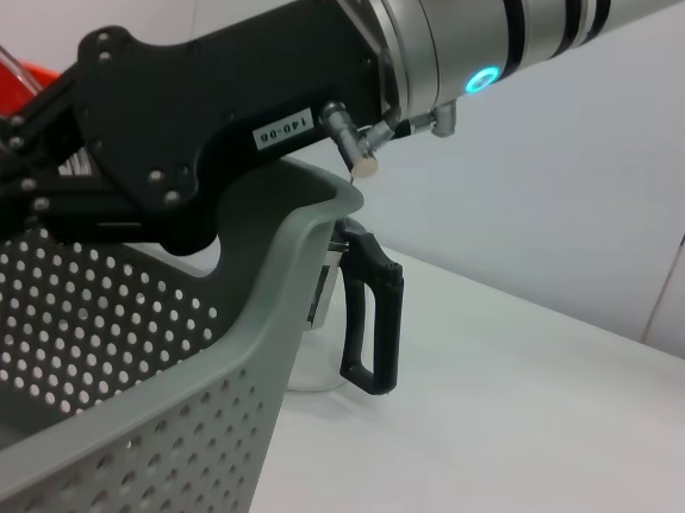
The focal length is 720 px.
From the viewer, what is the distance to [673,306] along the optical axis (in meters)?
0.80

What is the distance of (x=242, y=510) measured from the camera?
0.888 ft

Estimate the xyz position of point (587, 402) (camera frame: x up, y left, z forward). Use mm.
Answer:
(-123, -205, 612)

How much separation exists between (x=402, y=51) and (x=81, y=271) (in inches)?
7.60

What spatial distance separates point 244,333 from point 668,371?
64.1cm

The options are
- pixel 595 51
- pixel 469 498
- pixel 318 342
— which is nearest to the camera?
pixel 469 498

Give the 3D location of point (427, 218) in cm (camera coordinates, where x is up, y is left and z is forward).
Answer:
(4.7, -10.3, 88.5)

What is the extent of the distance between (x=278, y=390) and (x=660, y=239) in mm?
654

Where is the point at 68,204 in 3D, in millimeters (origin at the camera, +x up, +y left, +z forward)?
(17, 89, 237)

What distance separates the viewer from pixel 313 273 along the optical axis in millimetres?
246

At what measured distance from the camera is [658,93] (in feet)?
2.53

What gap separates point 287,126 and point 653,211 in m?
0.66

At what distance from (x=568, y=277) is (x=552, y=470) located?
38.3 cm

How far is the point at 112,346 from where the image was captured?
13.52 inches

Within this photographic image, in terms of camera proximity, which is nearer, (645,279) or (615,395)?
(615,395)

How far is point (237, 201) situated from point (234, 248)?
0.02 m

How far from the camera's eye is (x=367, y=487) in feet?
1.39

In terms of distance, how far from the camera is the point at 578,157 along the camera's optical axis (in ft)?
2.66

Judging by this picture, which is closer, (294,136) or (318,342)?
(294,136)

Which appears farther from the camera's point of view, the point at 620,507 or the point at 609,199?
the point at 609,199

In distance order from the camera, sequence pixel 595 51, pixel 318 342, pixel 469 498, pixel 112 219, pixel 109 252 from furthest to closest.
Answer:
1. pixel 595 51
2. pixel 318 342
3. pixel 469 498
4. pixel 109 252
5. pixel 112 219

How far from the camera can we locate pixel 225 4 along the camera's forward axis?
0.75 metres

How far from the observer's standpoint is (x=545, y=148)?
82.0cm
